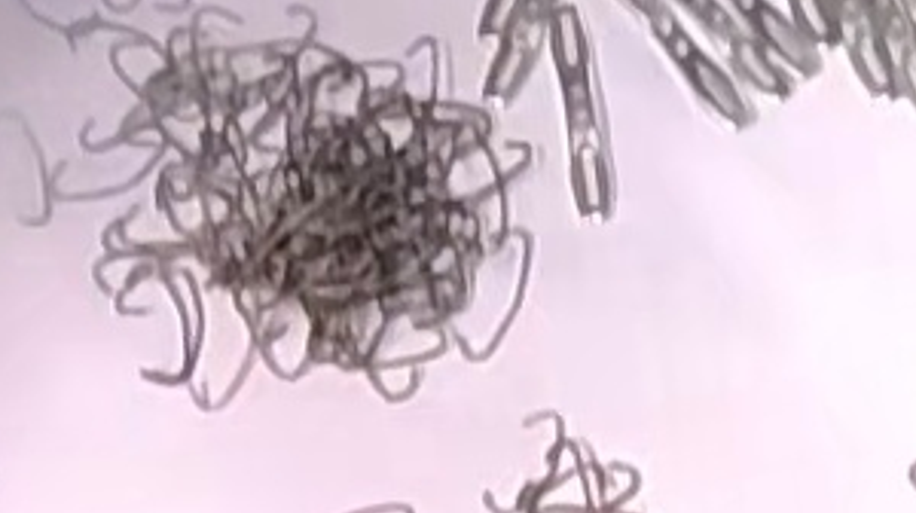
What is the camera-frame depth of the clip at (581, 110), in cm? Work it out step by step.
Opposite edges: (567, 2), (599, 220)
Actual span parallel to the image plane ≈ 6.3 cm
Apparent span = √((599 − 567)² + (220 − 2)²) = 220 px
Focal length ≈ 1710 px
Distance from the camera = focal length × actual span / apparent span = 1710 × 6.3 / 220 = 49.0 cm
